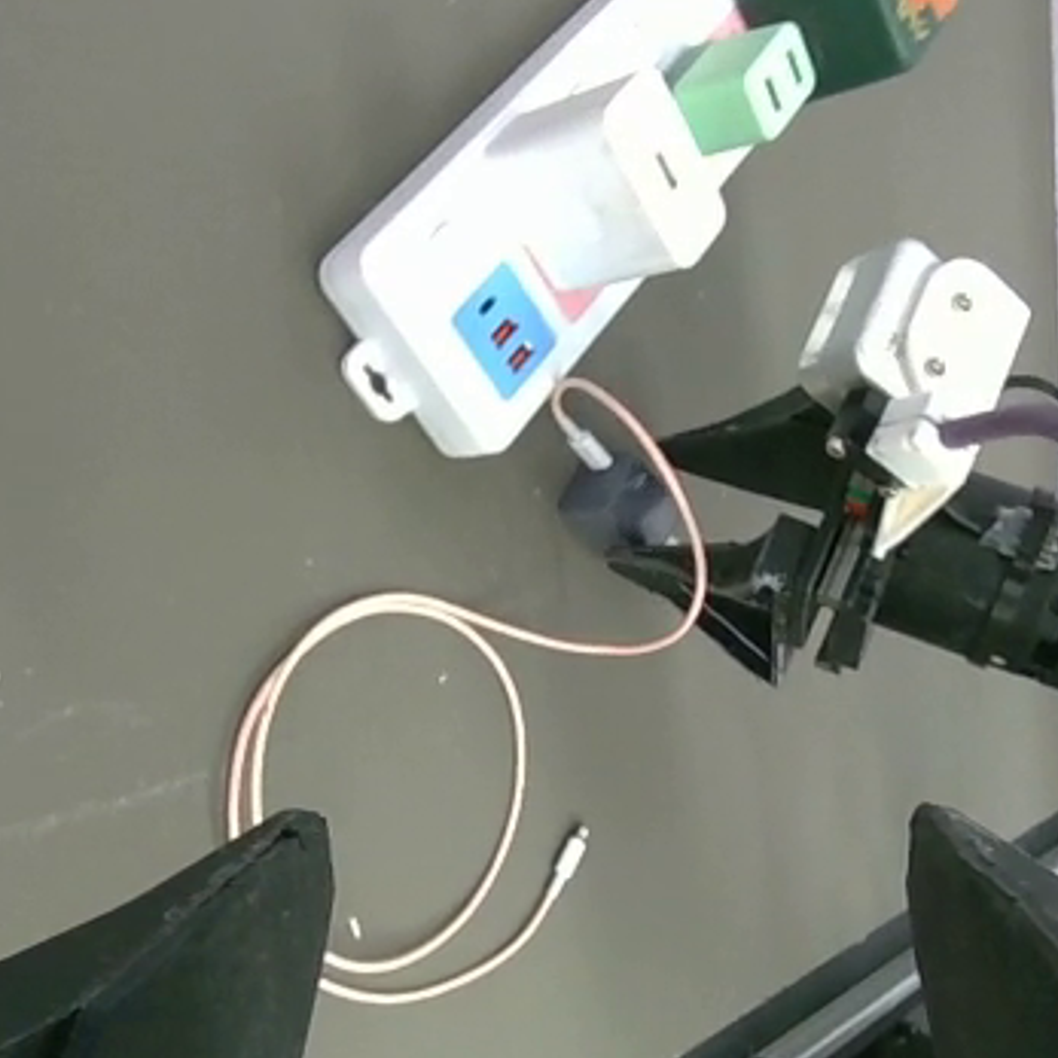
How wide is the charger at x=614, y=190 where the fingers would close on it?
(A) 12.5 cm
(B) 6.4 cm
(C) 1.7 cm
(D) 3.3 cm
(B) 6.4 cm
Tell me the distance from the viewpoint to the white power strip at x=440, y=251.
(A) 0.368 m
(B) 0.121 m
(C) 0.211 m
(A) 0.368 m
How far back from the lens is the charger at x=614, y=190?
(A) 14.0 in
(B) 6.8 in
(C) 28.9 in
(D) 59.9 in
(A) 14.0 in
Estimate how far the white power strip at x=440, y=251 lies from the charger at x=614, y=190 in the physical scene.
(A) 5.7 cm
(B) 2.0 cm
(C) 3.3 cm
(A) 5.7 cm
